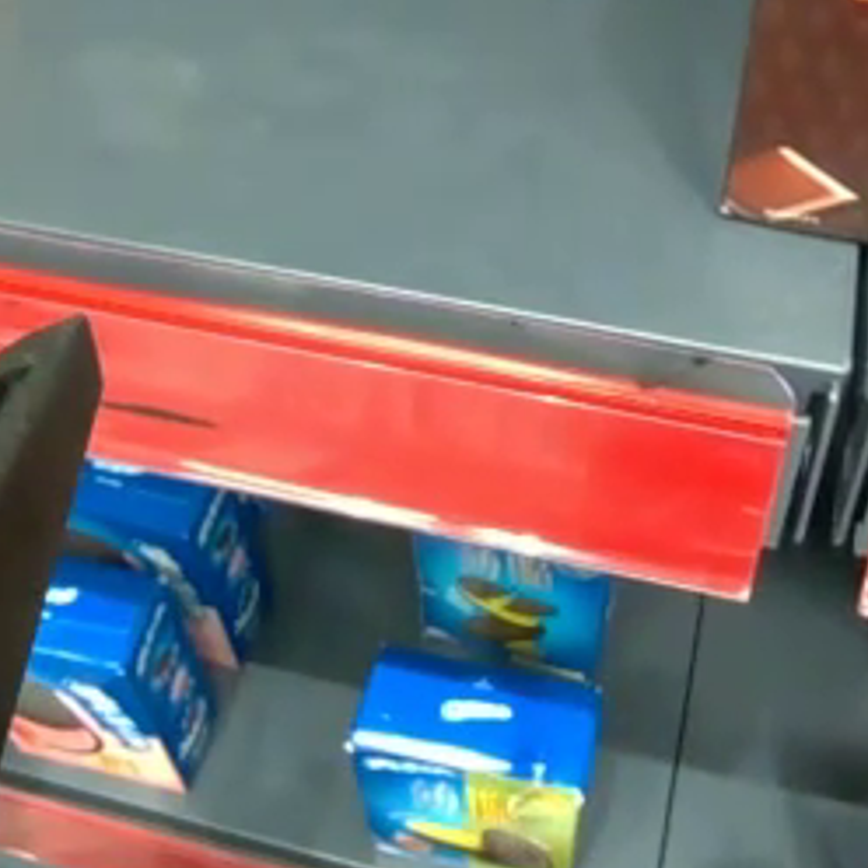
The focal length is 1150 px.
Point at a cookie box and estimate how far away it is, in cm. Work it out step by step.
Position in the image: (474, 733)
Endpoints: (348, 739), (587, 791)
Apparent size = √((587 − 348)² + (791 − 739)²) = 245 px
Physical size ≈ 10.1 cm
Distance = focal length × physical size ÷ apparent size = 1150 × 10.1 ÷ 245 = 47.4 cm
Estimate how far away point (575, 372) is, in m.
0.218
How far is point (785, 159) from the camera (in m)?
0.219
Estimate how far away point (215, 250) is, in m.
0.239
